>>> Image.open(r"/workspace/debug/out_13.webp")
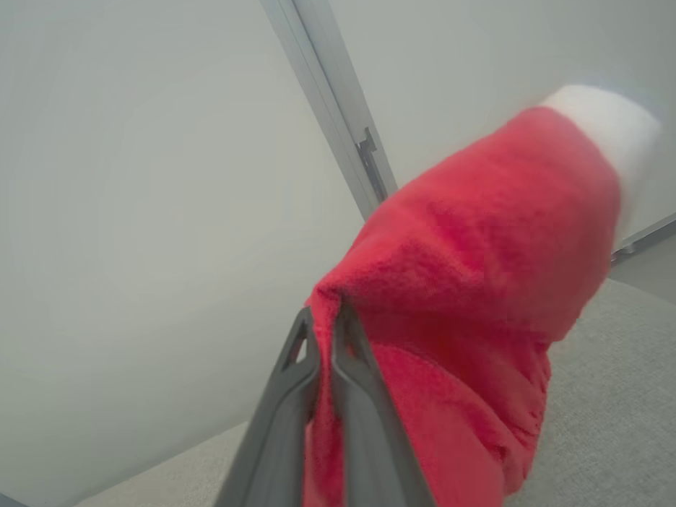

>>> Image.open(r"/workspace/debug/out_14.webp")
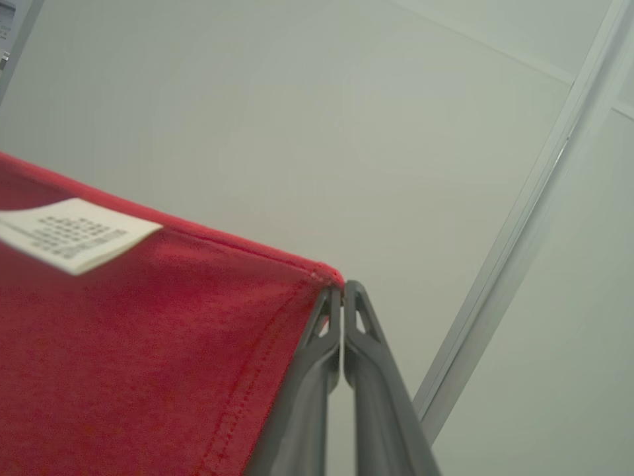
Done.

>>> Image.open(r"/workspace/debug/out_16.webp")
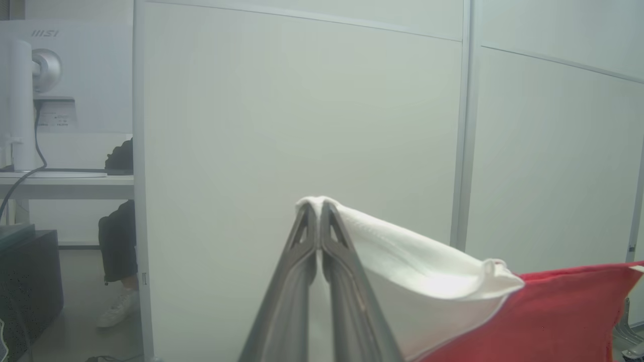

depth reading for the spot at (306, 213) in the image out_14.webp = 58 cm
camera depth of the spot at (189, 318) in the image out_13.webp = 56 cm
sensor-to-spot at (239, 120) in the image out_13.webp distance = 46 cm
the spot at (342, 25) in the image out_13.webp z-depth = 44 cm
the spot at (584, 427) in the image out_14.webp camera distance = 48 cm
